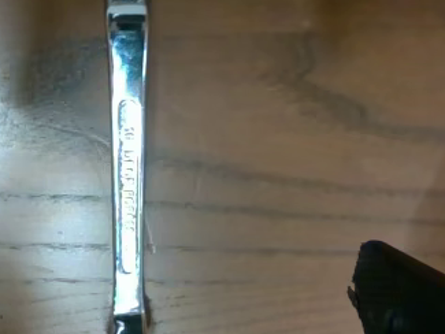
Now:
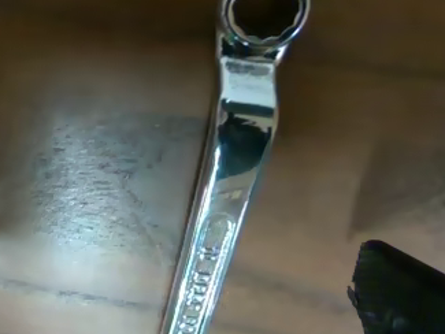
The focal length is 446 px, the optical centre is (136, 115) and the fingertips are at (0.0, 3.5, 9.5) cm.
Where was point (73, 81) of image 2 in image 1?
[8, 23]
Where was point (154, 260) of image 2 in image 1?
[96, 157]
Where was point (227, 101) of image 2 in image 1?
[115, 15]
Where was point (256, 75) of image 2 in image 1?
out of view
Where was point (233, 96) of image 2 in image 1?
[115, 10]
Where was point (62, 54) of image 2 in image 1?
out of view
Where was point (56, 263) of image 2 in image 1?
[23, 172]
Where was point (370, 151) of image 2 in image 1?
[233, 43]
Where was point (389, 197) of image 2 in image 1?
[256, 78]
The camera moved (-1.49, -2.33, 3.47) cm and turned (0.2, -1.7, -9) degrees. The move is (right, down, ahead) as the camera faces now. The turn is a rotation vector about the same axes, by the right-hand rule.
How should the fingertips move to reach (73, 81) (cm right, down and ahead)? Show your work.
Match in image 1: (8, 23)
Lens distortion: small
Without the rotation = (8, 23) rotated by (-0.2, 1.7, 9) degrees = (38, 8)
Disparity in y = 8 - 81 = -73 px
Pixels from centre = 8 - 115 = -107 px
Depth = (focal length · move down - pixels from centre · move ahead) / disparity = (446 · (-2.33) - (-107) · 3.47) / (-73) = (-1039.18 - (-371.29)) / (-73) = -667.89 / (-73) = 9.1 cm
Right of the camera = (x - centre x) · depth / focal length = (73 - 136) · 9.1 / 446 = -1.3 cm
Down from the camera = (y - centre y) · depth / focal length = (81 - 115) · 9.1 / 446 = -0.7 cm
Offset = (right, down, depth) - fingertips = (-1.3, -0.7, 9.1) - (0.0, 3.5, 9.5) = (-1.3, -4.2, -0.4) cm
Is that point where the fingertips would close? no
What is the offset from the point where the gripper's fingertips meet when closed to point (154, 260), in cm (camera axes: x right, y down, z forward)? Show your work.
Match in image 1: (96, 157)
Lens distortion: small
Without the rotation = (96, 157) rotated by (-0.2, 1.7, 9) degrees = (103, 153)
Disparity in y = 153 - 260 = -107 px
Pixels from centre = 153 - 115 = 38 px
Depth = (focal length · move down - pixels from centre · move ahead) / disparity = (446 · (-2.33) - 38 · 3.47) / (-107) = (-1039.18 - 131.86) / (-107) = -1171.04 / (-107) = 10.9 cm
Right of the camera = (x - centre x) · depth / focal length = (154 - 136) · 10.9 / 446 = 0.4 cm
Down from the camera = (y - centre y) · depth / focal length = (260 - 115) · 10.9 / 446 = 3.5 cm
Offset = (right, down, depth) - fingertips = (0.4, 3.5, 10.9) - (0.0, 3.5, 9.5) = (0.4, 0.0, 1.4) cm
Is that point where the fingertips would close? maybe
